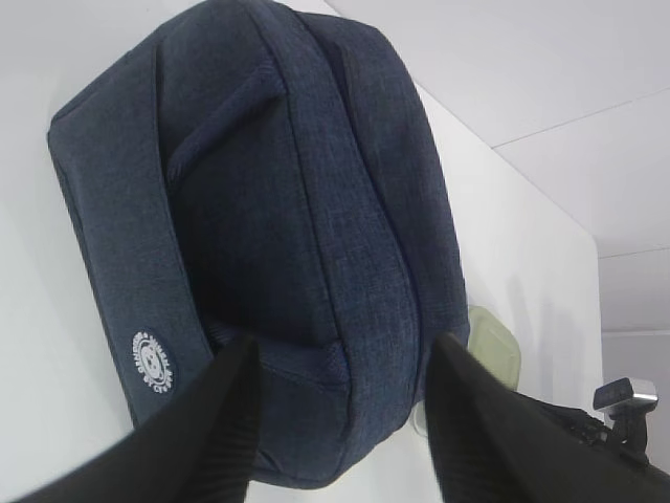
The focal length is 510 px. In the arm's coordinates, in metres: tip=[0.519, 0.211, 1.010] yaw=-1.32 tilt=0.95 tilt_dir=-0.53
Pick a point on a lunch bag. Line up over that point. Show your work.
Lunch bag: pixel (283, 241)
Where the gripper would land: (31, 366)
Gap right in the image ≈ 0.034 m
Gap up in the image ≈ 0.048 m
Image right, in the arm's axes = (cos(yaw), sin(yaw)) = (cos(-1.32), sin(-1.32)) = (0.248, -0.969)
Image up, in the arm's axes = (-sin(yaw), cos(yaw)) = (0.969, 0.248)
Move = gap right × image right + gap up × image up = 0.034 × (0.248, -0.969) + 0.048 × (0.969, 0.248) = (0.055, -0.021) m
New position = tip + move = (0.519, 0.211) + (0.055, -0.021) = (0.574, 0.190) m
Length of the move = √(0.055² + (-0.021)²) = 0.059 m
Lined up to begin with (within 0.02 m)? 0.059 ≥ 0.02, so no
